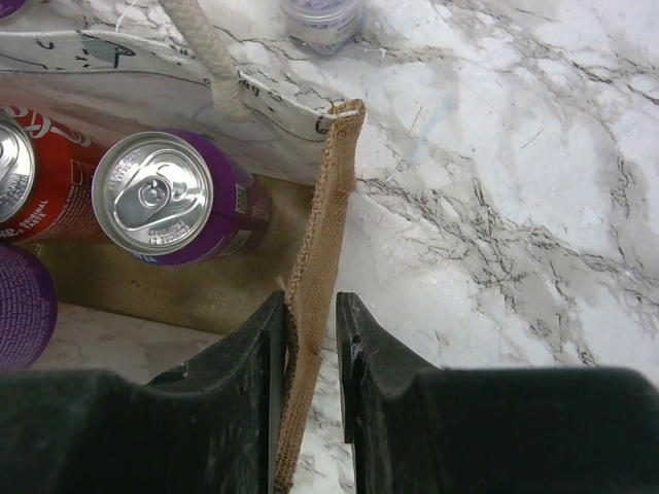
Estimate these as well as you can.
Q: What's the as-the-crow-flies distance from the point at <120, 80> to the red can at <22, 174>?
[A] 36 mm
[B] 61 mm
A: [B] 61 mm
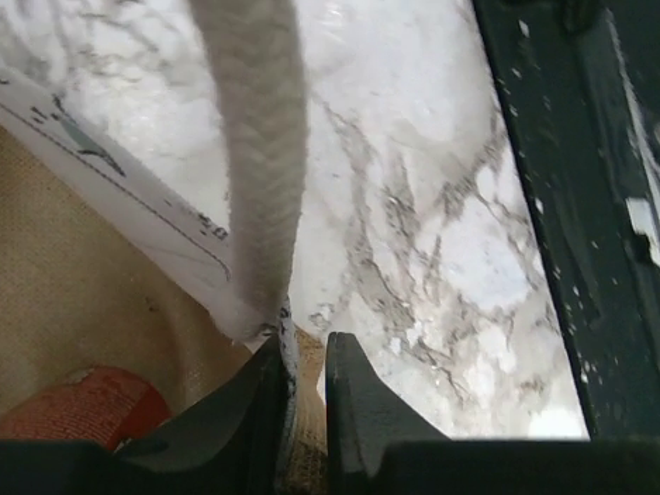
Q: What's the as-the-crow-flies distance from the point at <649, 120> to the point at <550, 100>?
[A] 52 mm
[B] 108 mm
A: [A] 52 mm
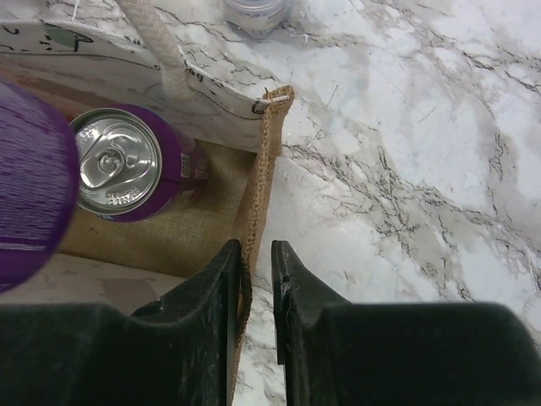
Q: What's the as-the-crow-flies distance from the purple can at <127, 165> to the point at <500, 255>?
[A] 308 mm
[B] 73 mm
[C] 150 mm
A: [A] 308 mm
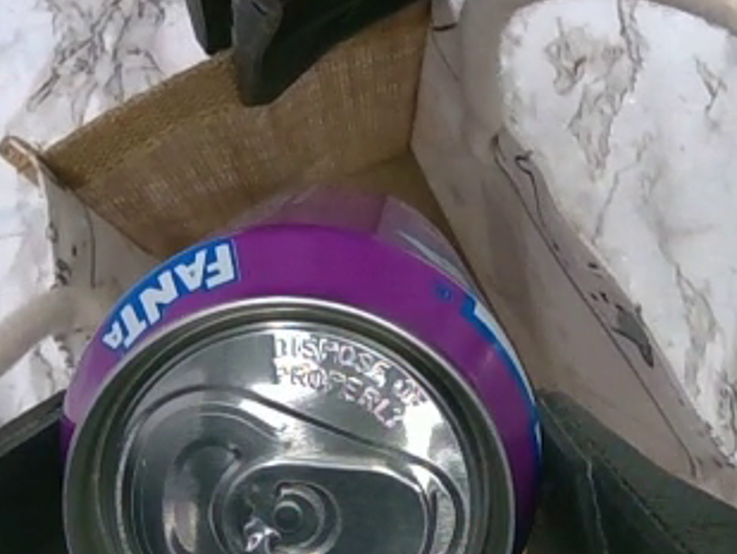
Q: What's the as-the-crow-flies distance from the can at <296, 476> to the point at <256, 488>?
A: 5 mm
